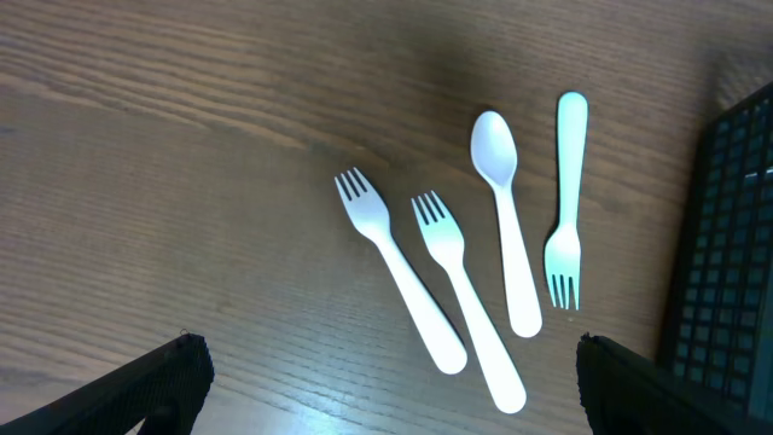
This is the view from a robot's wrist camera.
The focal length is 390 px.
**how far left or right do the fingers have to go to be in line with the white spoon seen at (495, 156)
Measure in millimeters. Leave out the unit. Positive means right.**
80

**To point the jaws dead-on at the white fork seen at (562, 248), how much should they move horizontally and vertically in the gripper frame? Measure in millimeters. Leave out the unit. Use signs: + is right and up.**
[124, -70]

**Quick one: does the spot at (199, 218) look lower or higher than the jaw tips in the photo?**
higher

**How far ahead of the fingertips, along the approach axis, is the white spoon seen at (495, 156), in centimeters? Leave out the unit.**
20.9

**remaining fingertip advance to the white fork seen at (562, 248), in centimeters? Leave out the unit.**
17.0

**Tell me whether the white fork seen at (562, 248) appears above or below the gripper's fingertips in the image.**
above

